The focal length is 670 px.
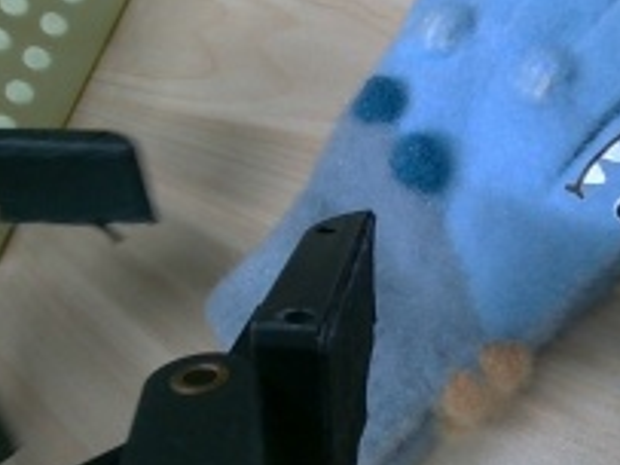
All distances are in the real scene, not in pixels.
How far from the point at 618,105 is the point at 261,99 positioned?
0.414ft

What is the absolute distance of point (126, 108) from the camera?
276 mm

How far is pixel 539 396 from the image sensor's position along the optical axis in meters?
0.130

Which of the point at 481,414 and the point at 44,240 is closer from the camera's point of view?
the point at 481,414

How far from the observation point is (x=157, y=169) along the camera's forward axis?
249 millimetres

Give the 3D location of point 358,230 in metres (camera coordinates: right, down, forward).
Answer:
(0.007, 0.000, 0.093)

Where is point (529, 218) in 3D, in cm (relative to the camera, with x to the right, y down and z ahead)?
(4.2, -0.3, 12.4)

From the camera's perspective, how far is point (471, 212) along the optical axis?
13.0cm

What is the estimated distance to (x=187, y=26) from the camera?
0.863ft

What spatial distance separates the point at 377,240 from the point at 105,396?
0.129 meters

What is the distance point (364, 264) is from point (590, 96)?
6.4 centimetres

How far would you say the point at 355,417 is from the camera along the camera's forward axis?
0.085 m

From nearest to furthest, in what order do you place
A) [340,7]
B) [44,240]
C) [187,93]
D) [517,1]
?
[517,1]
[340,7]
[187,93]
[44,240]

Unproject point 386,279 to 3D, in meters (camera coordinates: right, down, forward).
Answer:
(0.016, 0.009, 0.134)

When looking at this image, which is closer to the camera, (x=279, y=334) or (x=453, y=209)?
(x=279, y=334)

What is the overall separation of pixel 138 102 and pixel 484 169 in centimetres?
17.5

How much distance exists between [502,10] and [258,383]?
105 millimetres

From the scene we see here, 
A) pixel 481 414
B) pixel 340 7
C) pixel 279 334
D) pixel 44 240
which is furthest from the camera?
pixel 44 240

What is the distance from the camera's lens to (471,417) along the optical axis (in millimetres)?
117

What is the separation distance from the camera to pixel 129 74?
28.1 cm

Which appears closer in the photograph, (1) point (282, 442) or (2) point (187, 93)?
(1) point (282, 442)

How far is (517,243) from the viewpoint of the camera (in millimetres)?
124

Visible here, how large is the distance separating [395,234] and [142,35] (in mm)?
186
